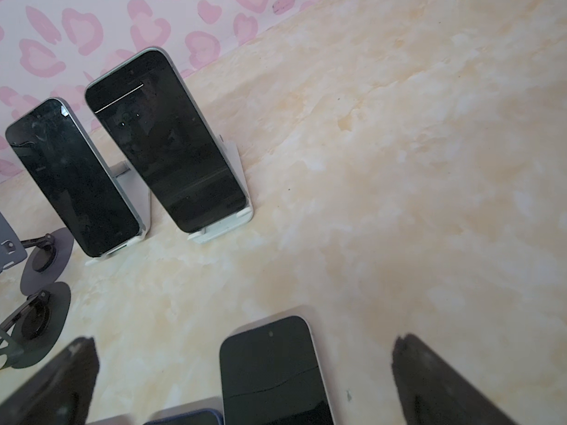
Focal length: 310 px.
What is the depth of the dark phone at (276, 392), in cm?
20.7
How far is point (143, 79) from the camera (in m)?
0.227
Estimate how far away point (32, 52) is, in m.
0.488
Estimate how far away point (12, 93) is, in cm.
52.7
